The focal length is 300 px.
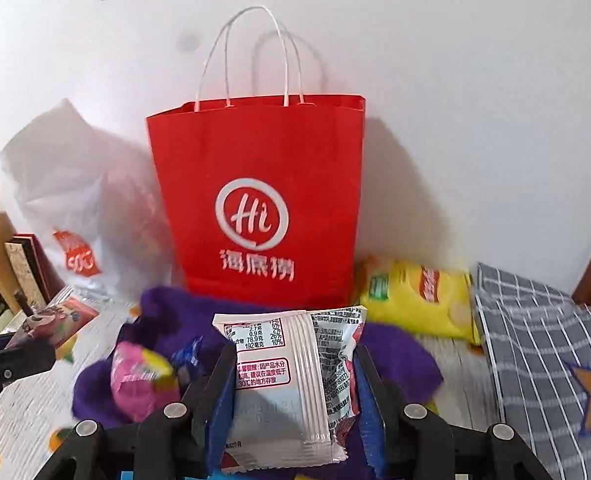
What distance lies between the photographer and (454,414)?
25.6cm

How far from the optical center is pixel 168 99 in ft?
1.209

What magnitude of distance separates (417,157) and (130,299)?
0.452 meters

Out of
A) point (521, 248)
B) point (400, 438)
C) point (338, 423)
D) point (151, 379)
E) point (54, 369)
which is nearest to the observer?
point (400, 438)

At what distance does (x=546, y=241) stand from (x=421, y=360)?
0.993 feet

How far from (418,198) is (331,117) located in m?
0.200

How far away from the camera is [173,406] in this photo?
72 mm

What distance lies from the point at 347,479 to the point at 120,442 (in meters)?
0.236

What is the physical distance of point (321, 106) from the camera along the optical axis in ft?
0.799

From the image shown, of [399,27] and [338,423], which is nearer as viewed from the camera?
[338,423]

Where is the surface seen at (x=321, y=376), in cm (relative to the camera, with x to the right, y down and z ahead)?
(0.9, 4.6, 9.5)

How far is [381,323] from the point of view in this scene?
13.39 inches

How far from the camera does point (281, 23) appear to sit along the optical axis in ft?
0.969

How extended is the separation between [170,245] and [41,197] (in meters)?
0.207

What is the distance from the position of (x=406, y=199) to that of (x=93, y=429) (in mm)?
407

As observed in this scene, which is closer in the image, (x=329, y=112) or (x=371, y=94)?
(x=329, y=112)

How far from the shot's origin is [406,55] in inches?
11.46

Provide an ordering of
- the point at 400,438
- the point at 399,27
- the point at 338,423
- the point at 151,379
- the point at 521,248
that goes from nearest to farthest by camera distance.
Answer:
1. the point at 400,438
2. the point at 338,423
3. the point at 151,379
4. the point at 399,27
5. the point at 521,248

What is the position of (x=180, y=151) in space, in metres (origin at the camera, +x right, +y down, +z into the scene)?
(-0.122, -0.097, 0.299)

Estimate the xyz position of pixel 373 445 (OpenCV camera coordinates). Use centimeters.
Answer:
(2.2, 5.6, 6.8)

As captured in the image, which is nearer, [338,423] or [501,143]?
[338,423]

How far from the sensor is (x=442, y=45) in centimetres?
27.2

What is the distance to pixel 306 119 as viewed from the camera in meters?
0.253
